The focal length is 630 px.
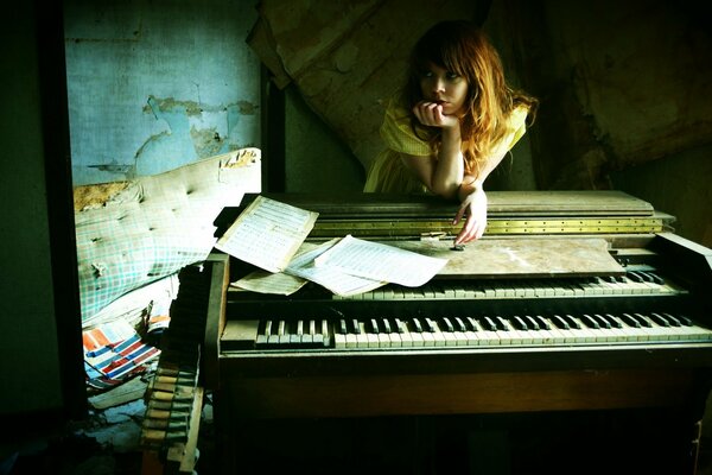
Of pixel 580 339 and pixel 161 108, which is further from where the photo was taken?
pixel 161 108

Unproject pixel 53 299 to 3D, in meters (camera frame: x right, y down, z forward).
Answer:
(-1.50, 0.31, 3.14)

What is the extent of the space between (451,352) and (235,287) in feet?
2.40

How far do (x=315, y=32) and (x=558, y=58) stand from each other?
1372 millimetres

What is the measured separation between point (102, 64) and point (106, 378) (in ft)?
7.95

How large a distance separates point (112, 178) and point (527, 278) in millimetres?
3752

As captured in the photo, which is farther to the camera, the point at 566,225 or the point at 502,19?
the point at 502,19

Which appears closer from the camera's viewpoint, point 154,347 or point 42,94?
point 42,94

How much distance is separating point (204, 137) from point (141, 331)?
5.49 ft

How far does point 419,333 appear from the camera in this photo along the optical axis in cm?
204

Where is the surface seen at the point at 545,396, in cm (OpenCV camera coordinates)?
(68, 57, 227)

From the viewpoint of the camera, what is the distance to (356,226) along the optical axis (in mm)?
2443

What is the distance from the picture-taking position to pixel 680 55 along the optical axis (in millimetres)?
2996

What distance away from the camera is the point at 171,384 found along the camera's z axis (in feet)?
5.94

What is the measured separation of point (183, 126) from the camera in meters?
5.03

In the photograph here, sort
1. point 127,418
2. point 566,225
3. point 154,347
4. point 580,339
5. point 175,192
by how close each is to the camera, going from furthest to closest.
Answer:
point 175,192 → point 154,347 → point 127,418 → point 566,225 → point 580,339

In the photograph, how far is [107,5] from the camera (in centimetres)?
473

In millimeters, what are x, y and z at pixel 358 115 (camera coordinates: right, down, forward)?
(18, -727, 3795)

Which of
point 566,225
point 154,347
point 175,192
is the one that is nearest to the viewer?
point 566,225

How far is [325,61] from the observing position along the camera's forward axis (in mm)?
3707

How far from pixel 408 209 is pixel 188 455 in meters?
1.23

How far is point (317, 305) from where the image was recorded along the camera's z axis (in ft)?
6.92

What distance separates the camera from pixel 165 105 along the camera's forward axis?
4.95 m
